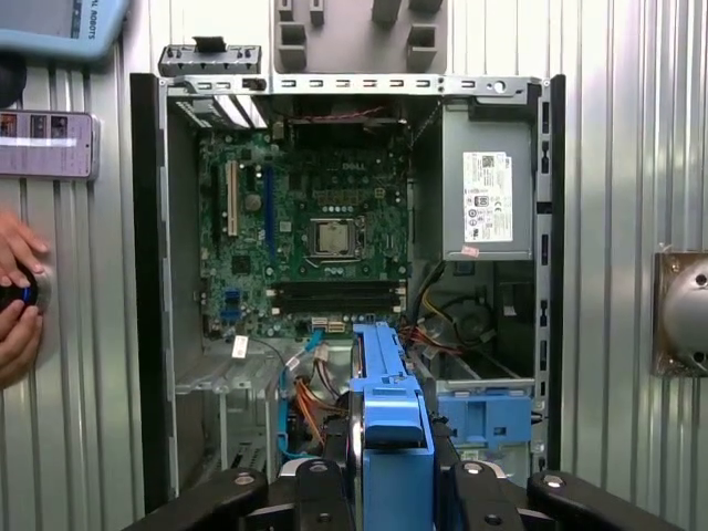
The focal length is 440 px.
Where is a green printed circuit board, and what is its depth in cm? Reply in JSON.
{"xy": [303, 231], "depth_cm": 51.5}
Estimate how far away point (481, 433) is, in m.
0.383
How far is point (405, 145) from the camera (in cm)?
51.3
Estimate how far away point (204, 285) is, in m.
0.512
